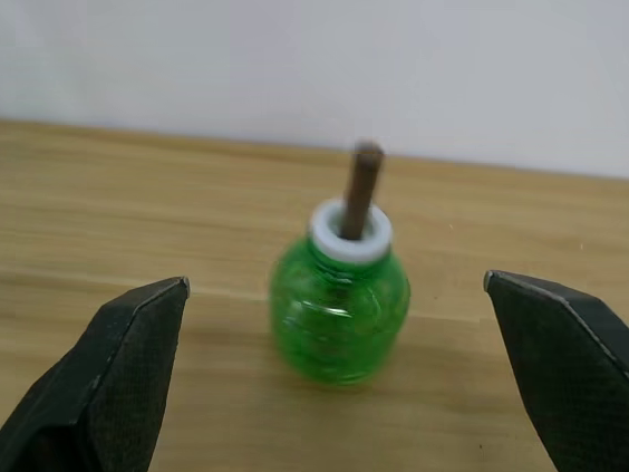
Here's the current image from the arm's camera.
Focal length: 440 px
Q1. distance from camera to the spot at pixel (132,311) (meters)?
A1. roughly 0.072 meters

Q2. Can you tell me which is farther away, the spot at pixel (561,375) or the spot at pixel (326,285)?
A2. the spot at pixel (326,285)

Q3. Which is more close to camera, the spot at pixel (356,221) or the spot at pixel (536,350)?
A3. the spot at pixel (536,350)

